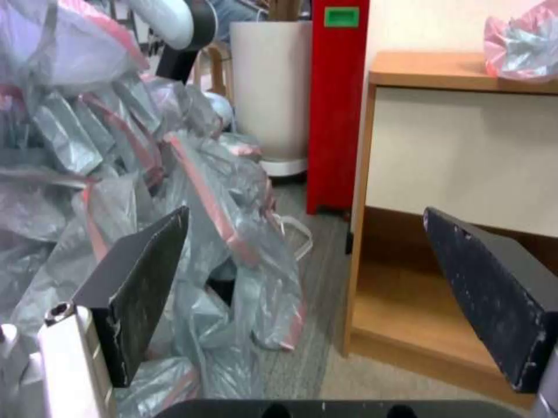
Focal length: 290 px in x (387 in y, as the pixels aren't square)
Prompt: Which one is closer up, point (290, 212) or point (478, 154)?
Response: Point (478, 154) is closer to the camera.

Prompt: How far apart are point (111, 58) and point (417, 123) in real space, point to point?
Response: It's about 0.619 metres.

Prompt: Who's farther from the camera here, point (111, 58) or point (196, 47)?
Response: Point (196, 47) is further.

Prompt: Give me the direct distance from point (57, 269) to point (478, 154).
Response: Around 0.644 metres.

